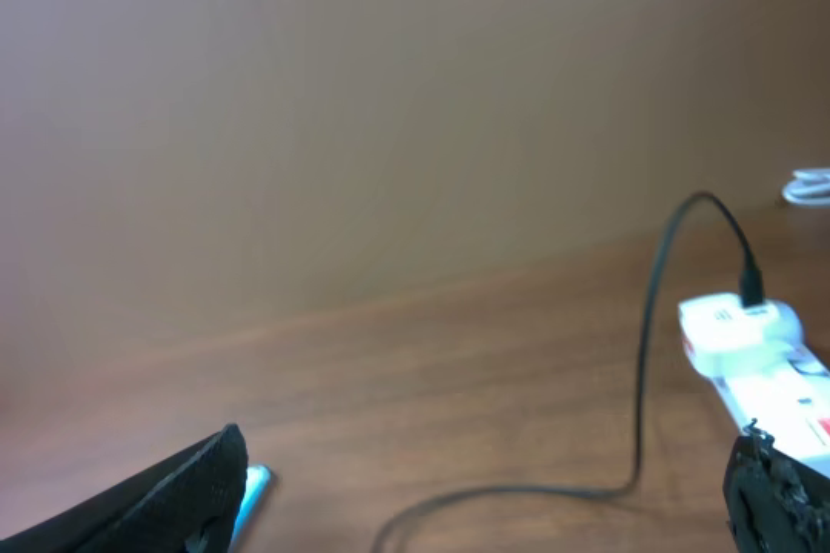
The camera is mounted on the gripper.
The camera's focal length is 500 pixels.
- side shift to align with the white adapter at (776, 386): right 18cm
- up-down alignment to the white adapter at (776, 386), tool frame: down 12cm
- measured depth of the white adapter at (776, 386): 31cm
